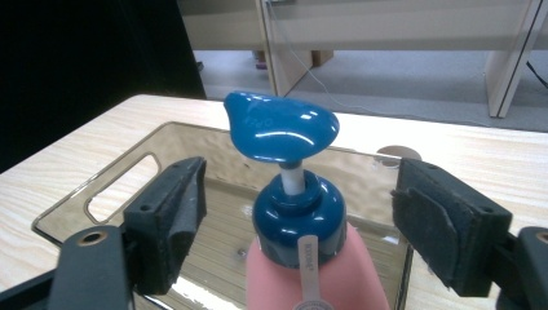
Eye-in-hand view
### I want to know how far the spot at (235, 155) is from the camera. Give it in mm. Digits only.
297

### Do you think the spot at (411, 134) or the spot at (379, 221) is closer to the camera?
spot at (379, 221)

### What is the depth value of the spot at (441, 142)? Give it in mm. Digits only.
324

### From where this photo was taken, how far away is the spot at (177, 13)? Give it in mm. Digits only.
1228

### Distance from the spot at (350, 199) to the spot at (411, 134)? Give it in mm. Digits only.
151

